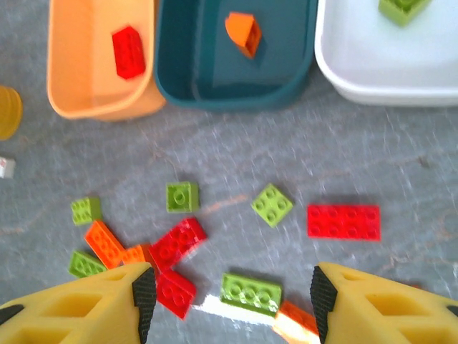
1. Which is the shorter reach from the fingertips, the orange lego near (x=242, y=26) or the orange brick near (x=296, y=325)?
Nearer: the orange brick
2. left/right + up/down from the gripper's centerline to the green lego near (x=250, y=294)
19 mm right and 173 mm down in the end effector's frame.
3. How far should the end effector advance along its axis to be level with the green lego near (x=250, y=294)?
138 mm ahead.
